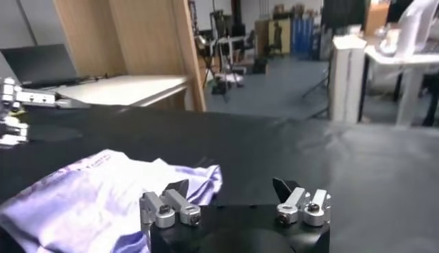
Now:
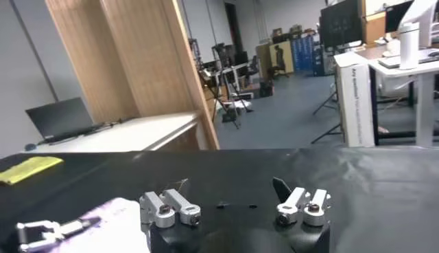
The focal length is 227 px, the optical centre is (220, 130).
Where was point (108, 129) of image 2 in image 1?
[93, 83]
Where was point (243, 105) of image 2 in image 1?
[234, 79]
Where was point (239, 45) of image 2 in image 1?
[238, 15]
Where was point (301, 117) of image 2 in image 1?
[290, 98]
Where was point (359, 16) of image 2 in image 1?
[364, 1]
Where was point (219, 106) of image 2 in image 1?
[210, 78]
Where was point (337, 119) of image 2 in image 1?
[325, 104]
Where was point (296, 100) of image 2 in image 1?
[288, 81]
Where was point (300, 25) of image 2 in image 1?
[303, 5]
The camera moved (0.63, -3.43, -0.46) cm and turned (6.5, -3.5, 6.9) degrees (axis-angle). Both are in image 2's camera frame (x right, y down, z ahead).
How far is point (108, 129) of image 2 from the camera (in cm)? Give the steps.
In image 1: (93, 83)
Lens distortion: small
With the camera's turn undone = (93, 83) rotated by (-6.5, 3.5, -6.9) degrees = (109, 124)
Shift in y = 124 − 129 = -5 px, too small to triangulate
Depth by eye ≈ 153.7 cm
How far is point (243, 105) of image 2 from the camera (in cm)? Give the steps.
In image 1: (234, 79)
Lens distortion: small
With the camera's turn undone = (234, 79) rotated by (-6.5, 3.5, -6.9) degrees = (243, 103)
Shift in y = 103 − 105 = -2 px, too small to triangulate
Depth by eye ≈ 457.7 cm
